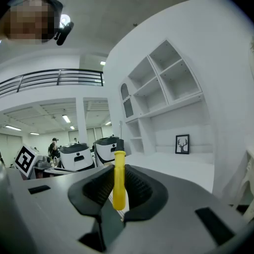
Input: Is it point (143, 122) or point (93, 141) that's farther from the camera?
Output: My answer is point (93, 141).
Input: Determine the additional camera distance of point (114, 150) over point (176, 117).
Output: Point (114, 150) sits 0.59 m further back.
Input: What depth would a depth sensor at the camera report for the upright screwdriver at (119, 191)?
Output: The upright screwdriver at (119, 191) sits about 0.09 m away.
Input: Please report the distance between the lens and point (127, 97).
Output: 1.10 m or so.
